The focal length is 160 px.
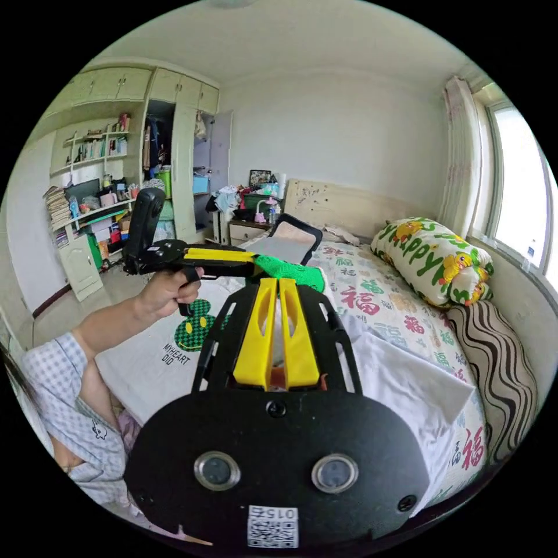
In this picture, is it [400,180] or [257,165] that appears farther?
[257,165]

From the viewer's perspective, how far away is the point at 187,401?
0.044 meters

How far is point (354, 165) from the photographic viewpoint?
1.594 metres

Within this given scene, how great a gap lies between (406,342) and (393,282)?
580 mm

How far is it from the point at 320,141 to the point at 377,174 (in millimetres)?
824

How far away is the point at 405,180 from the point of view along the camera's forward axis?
4.654 ft

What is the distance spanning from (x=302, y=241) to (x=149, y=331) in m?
1.372

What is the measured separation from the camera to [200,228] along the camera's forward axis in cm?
264.1

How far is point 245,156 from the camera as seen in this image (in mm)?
1976

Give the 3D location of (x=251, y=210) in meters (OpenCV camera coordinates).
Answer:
(-0.354, -0.889, 1.869)

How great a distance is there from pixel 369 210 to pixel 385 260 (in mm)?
810

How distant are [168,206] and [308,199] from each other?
1905 mm

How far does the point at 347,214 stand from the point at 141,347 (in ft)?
7.157

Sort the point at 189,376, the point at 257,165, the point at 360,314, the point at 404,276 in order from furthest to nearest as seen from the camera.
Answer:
the point at 257,165, the point at 404,276, the point at 360,314, the point at 189,376

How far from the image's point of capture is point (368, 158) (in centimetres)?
148.7

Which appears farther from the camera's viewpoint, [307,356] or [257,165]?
[257,165]

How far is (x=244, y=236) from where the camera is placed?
6.262 feet

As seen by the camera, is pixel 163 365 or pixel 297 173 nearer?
pixel 163 365

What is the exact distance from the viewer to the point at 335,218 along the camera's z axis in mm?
1883

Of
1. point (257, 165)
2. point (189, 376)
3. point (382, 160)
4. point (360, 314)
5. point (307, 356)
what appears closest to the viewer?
point (307, 356)

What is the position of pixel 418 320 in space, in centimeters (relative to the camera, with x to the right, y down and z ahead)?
(71.0, 19.0, 65.3)

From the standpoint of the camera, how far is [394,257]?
1.125m

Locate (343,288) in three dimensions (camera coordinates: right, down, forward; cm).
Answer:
(34.6, 2.5, 85.9)
